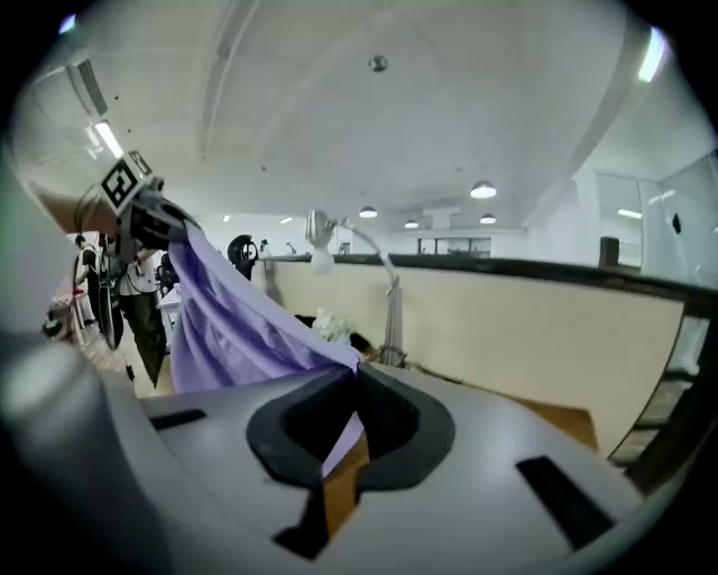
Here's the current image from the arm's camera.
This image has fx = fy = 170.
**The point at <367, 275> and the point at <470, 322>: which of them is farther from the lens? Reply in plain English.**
The point at <367, 275> sits farther back.

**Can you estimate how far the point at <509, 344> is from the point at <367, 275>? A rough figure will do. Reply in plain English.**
It's about 39 cm.

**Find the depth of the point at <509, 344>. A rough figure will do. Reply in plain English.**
I'd say 26 cm.

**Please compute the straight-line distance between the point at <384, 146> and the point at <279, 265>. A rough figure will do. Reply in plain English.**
Around 352 cm.

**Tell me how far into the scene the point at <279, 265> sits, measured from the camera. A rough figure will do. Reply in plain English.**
Around 95 cm.

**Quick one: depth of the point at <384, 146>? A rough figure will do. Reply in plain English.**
Estimated at 297 cm.

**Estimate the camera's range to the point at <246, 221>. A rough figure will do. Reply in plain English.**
The depth is 433 cm.

